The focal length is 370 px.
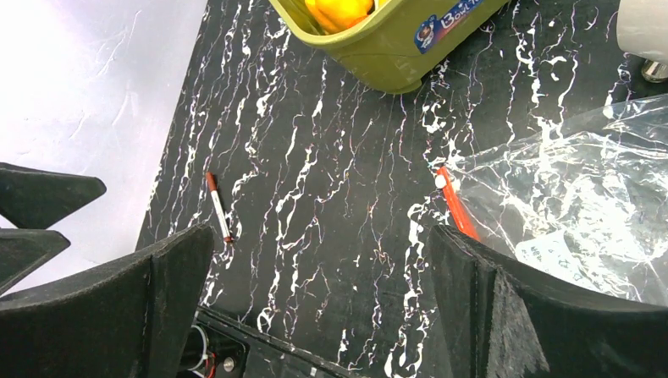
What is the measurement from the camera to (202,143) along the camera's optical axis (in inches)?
27.77

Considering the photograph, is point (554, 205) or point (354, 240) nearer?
point (554, 205)

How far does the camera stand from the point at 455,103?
1.485 feet

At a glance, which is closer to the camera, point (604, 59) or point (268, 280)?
point (604, 59)

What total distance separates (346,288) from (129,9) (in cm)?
68.0

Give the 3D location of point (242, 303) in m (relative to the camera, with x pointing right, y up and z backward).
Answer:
(-0.139, -0.174, -0.559)

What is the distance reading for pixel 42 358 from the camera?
2.42 inches

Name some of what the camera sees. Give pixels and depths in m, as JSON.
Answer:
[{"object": "small red-and-white pen", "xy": [218, 208], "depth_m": 0.627}, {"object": "yellow pepper", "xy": [339, 4], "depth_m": 0.480}]

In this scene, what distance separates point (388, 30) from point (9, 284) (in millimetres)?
359

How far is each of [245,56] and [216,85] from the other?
86mm

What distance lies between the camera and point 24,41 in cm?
60.0

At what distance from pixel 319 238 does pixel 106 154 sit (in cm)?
49.1

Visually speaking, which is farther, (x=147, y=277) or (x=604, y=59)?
(x=604, y=59)

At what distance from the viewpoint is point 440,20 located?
15.27 inches

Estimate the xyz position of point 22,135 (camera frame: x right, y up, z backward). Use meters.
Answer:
(-0.520, 0.089, -0.613)

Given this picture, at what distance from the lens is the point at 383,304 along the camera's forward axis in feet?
1.447

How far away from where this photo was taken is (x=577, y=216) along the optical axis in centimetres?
35.7

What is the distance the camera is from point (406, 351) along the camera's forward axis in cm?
41.3
